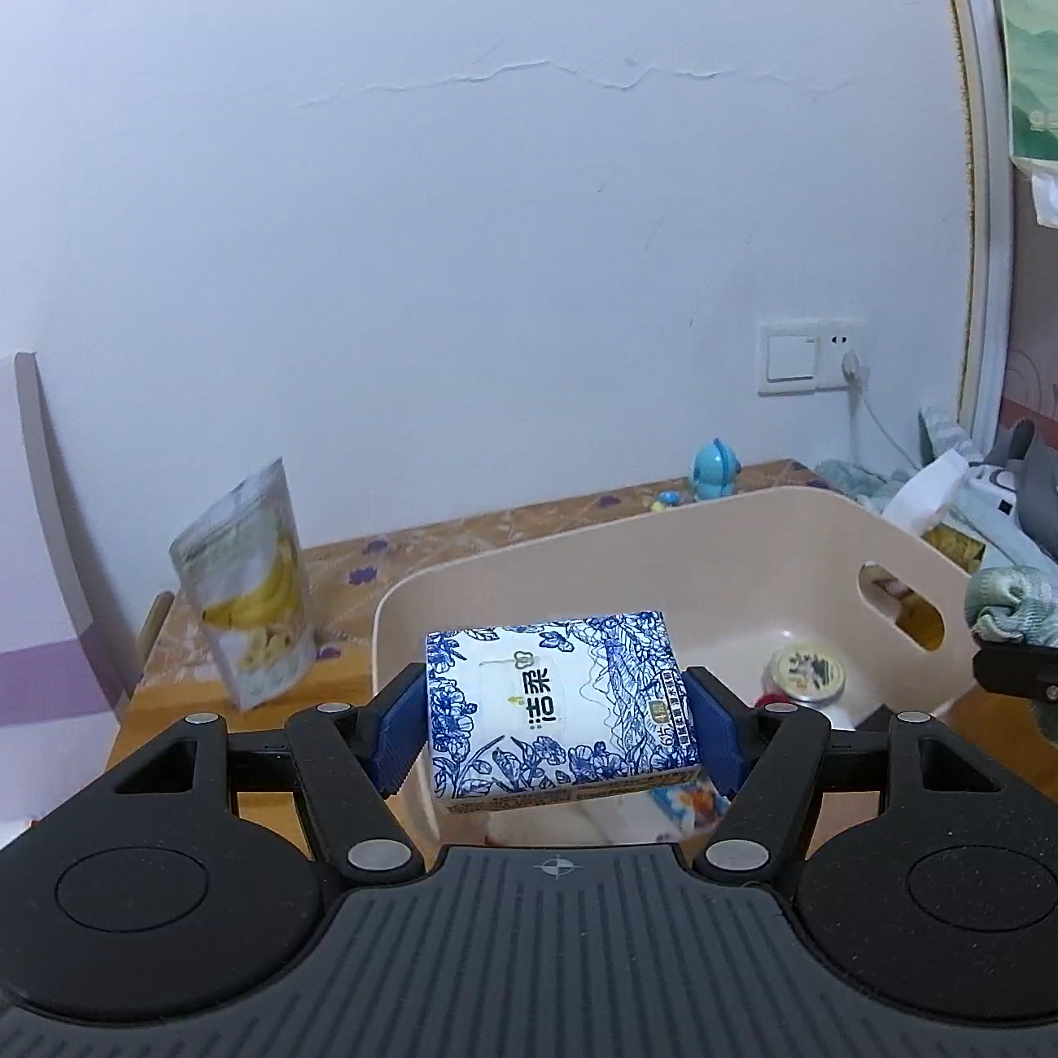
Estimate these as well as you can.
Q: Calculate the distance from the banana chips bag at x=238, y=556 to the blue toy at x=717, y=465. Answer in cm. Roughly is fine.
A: 45 cm
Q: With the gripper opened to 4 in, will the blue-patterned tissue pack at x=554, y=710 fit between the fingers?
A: Yes
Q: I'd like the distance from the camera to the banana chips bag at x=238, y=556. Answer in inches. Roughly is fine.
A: 15 in
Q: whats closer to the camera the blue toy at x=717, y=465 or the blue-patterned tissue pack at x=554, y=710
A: The blue-patterned tissue pack
